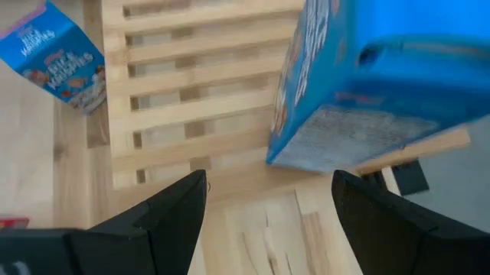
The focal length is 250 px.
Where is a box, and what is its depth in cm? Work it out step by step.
Location: (48, 52)
Edges: (37, 85), (83, 32)
Span in pixels = sqrt((83 - 37)^2 + (85 - 32)^2) = 70 px
Real span: about 7.4 cm
Distance from the camera = focal length * real span / span in pixels = 250 * 7.4 / 70 = 26.4 cm
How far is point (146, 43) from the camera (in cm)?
19.4
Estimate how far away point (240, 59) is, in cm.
19.6
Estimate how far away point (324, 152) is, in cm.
12.2
